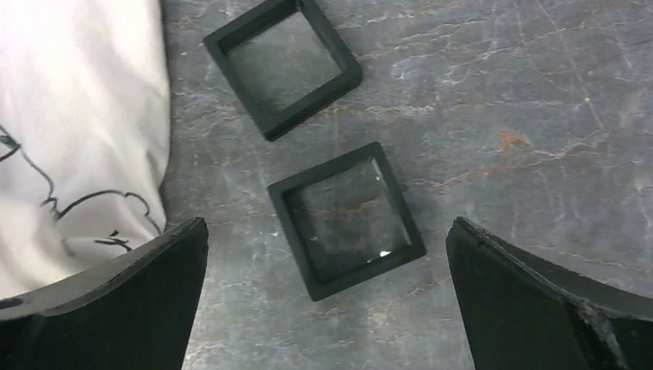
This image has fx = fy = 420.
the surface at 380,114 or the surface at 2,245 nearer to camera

surface at 2,245

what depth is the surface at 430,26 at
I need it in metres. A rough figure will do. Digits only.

0.26

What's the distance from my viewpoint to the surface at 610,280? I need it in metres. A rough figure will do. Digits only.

0.24

